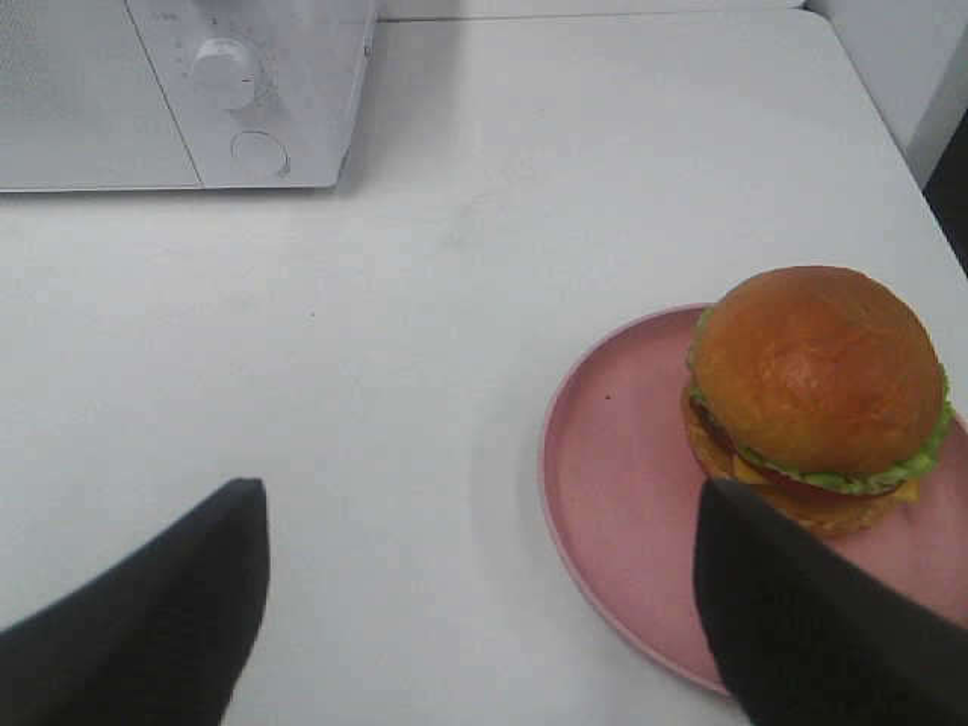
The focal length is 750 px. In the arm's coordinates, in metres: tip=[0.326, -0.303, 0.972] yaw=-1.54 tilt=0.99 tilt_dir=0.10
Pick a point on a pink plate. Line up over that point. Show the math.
Pink plate: pixel (620, 452)
Where the gripper would land: below the image
Offset right in the image ≈ 0.053 m
Offset up in the image ≈ 0.131 m
Image right, in the arm's axes = (cos(yaw), sin(yaw)) = (cos(-1.54), sin(-1.54)) = (0.031, -1.000)
Image up, in the arm's axes = (-sin(yaw), cos(yaw)) = (1.000, 0.031)
Move = offset right · image right + offset up · image up = 0.053 · (0.031, -1.000) + 0.131 · (1.000, 0.031) = (0.133, -0.049) m
New position = tip + move = (0.326, -0.303) + (0.133, -0.049) = (0.459, -0.352) m
Distance to move = √(0.133² + (-0.049)²) = 0.142 m
Lined up before the move (within 0.02 m)? 0.142 ≥ 0.02, so no
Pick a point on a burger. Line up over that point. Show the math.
Burger: pixel (817, 392)
Where the gripper would land: below the image
Offset right in the image ≈ 0.125 m
Offset up in the image ≈ 0.115 m
Image right, in the arm's axes = (cos(yaw), sin(yaw)) = (cos(-1.54), sin(-1.54)) = (0.031, -1.000)
Image up, in the arm's axes = (-sin(yaw), cos(yaw)) = (1.000, 0.031)
Move = offset right · image right + offset up · image up = 0.125 · (0.031, -1.000) + 0.115 · (1.000, 0.031) = (0.119, -0.121) m
New position = tip + move = (0.326, -0.303) + (0.119, -0.121) = (0.445, -0.424) m
Distance to move = √(0.119² + (-0.121)²) = 0.170 m
Lined up before the move (within 0.02 m)? 0.170 ≥ 0.02, so no
